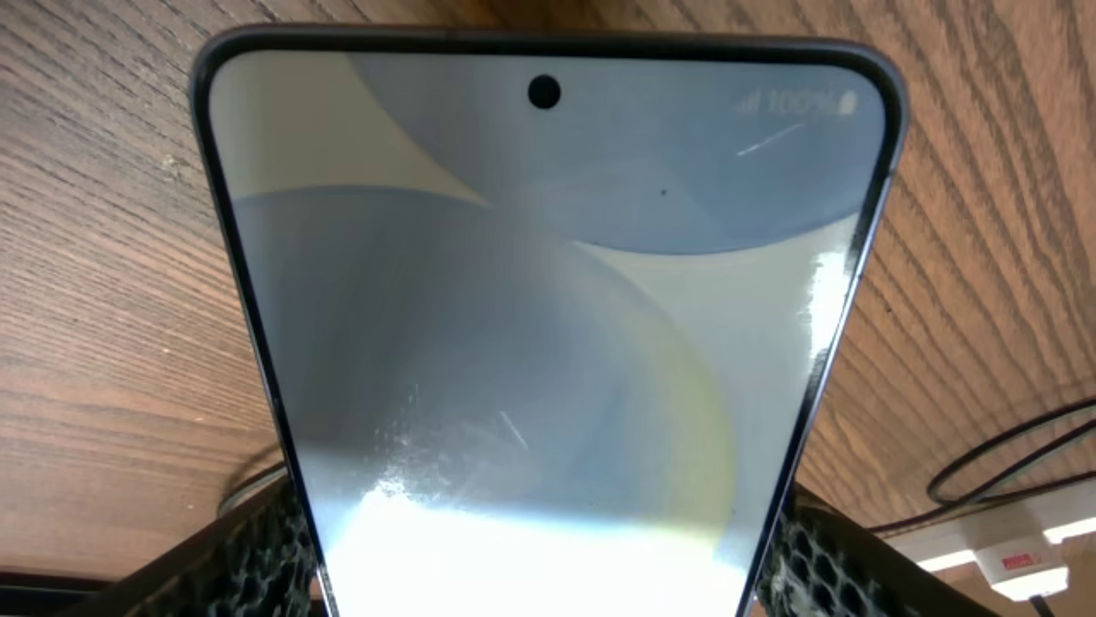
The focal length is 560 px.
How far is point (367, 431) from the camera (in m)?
0.077
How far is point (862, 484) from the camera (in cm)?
34.2
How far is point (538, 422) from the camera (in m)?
0.075
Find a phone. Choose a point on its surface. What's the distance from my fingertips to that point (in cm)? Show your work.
Where the fingertips would meet: pixel (543, 506), depth: about 9.5 cm
Phone: pixel (550, 221), depth: about 6.2 cm
Ahead = object depth - fingertip depth = 6.2 - 9.5 = -3.3 cm
Right of the fingertips: about 0.1 cm
Down from the fingertips: about -4.3 cm
Total distance = sqrt(ahead^2 + right^2 + down^2) = sqrt((-3.3)^2 + 0.1^2 + (-4.3)^2) = 5.4 cm
